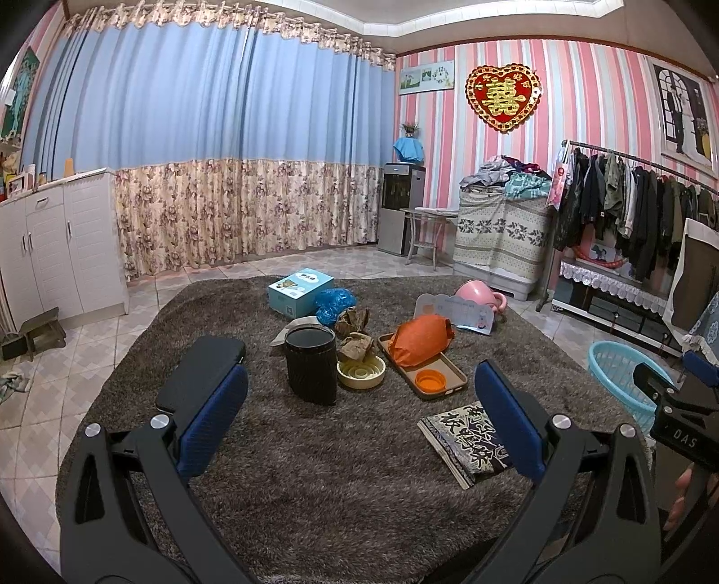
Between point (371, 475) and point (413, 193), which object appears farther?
point (413, 193)

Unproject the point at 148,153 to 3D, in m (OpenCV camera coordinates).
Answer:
(-1.682, -1.051, 1.533)

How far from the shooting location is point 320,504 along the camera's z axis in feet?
0.606

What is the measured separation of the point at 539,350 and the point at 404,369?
25.6 centimetres

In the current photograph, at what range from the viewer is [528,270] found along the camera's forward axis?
193.9 cm

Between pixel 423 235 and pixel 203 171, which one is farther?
pixel 423 235

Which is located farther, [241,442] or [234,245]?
[234,245]

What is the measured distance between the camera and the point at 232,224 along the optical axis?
2282 mm

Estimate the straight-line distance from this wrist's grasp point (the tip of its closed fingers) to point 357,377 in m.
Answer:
0.234

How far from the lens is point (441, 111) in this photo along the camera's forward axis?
2.579m

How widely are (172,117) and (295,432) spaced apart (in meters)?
2.460

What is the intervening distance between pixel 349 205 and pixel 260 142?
1236 mm

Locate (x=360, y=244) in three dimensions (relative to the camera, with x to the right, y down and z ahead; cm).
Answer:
(-0.1, -51.1, 334.6)

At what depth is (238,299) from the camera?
51.9 cm

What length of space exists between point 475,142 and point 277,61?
2145 millimetres

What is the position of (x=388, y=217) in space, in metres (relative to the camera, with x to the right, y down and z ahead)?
(0.320, -0.781, 3.088)

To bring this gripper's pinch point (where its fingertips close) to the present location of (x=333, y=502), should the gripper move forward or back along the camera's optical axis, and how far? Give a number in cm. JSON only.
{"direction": "forward", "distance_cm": 5.7}

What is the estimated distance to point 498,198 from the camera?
1.952 m

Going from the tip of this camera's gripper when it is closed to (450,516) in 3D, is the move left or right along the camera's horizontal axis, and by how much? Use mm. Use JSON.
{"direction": "right", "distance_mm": 77}

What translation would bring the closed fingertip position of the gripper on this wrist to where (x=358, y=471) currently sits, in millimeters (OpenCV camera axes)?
(-1, 143, 93)

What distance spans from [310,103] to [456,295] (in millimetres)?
2671

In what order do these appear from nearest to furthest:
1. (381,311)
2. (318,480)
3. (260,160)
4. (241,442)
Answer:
(318,480)
(241,442)
(381,311)
(260,160)

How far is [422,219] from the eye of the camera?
112.87 inches

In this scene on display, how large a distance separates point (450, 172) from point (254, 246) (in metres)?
2.181

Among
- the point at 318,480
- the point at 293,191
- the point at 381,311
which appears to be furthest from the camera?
the point at 293,191

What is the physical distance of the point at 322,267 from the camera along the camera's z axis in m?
2.503

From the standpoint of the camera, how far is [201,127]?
1753 millimetres
